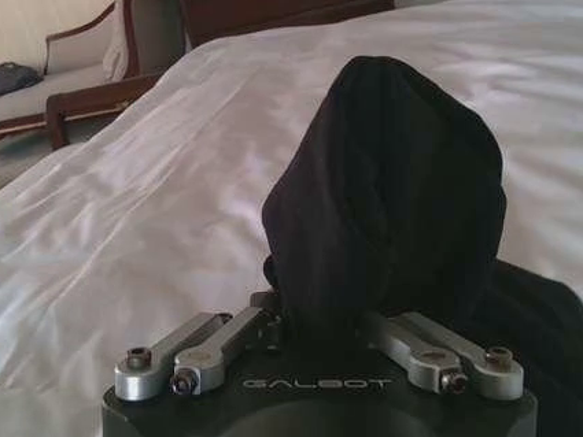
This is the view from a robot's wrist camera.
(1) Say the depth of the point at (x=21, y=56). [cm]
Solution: approx. 373cm
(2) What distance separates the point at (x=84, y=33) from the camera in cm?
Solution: approx. 346cm
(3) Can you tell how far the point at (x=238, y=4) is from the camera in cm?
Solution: approx. 286cm
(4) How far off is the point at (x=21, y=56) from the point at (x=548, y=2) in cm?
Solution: approx. 369cm
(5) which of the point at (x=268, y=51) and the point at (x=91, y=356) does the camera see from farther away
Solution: the point at (x=268, y=51)
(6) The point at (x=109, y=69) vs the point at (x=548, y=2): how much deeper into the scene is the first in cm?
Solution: approx. 196cm
